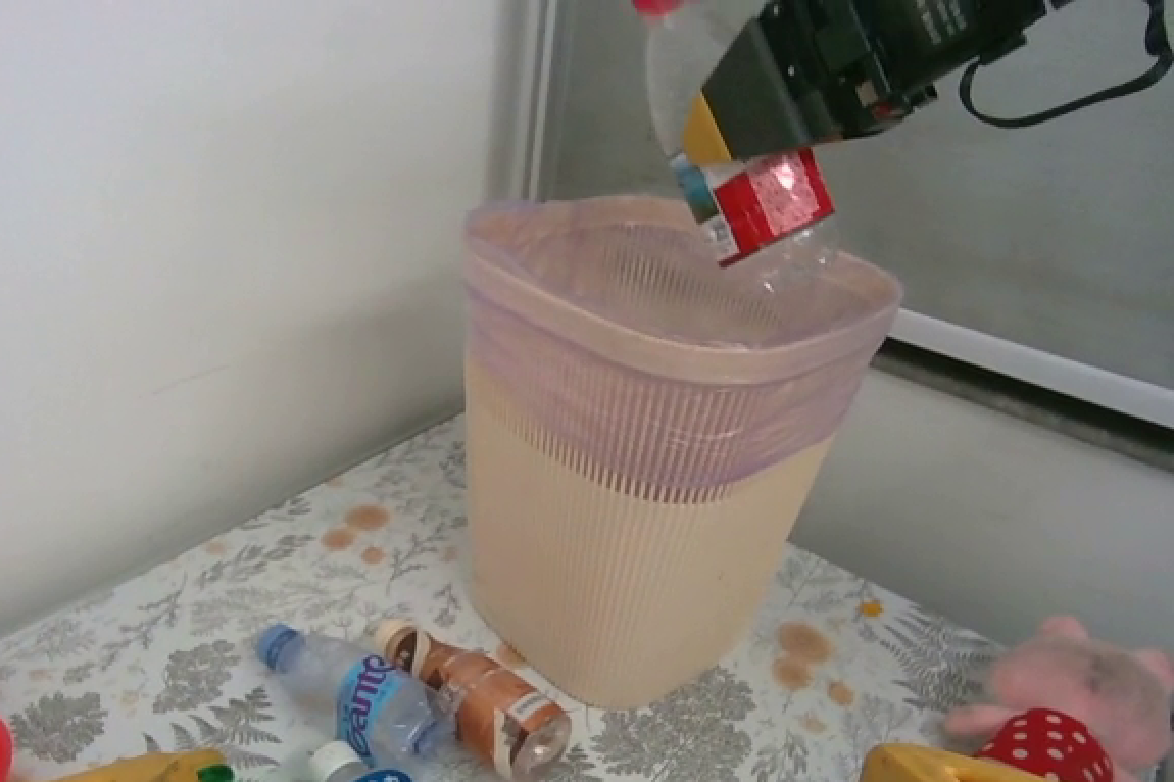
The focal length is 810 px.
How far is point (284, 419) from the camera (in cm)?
79.4
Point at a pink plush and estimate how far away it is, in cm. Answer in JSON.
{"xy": [1074, 705], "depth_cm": 54.1}
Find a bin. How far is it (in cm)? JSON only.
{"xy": [652, 470], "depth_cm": 46.2}
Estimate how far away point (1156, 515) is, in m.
0.69
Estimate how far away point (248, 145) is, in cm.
63.4
